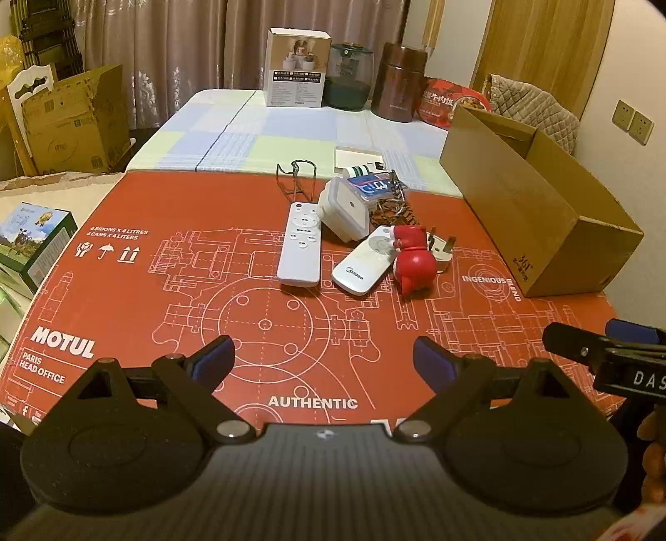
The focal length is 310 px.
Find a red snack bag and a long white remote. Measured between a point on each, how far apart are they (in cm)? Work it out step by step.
Red snack bag: at (440, 98), depth: about 66.9 cm
Long white remote: at (299, 264), depth: about 29.8 cm
Gap in the image plane: about 52.5 cm
Depth gap = 66.9 - 29.8 = 37.1 cm
Straight-line distance = sqrt(gap in the image plane^2 + depth gap^2) = sqrt(52.5^2 + 37.1^2) = 64.3 cm
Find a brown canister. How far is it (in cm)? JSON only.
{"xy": [398, 87], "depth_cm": 62.8}
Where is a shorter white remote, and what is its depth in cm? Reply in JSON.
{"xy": [361, 269], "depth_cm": 31.1}
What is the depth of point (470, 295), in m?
0.325
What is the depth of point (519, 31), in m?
0.566
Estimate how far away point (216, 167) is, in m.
0.440
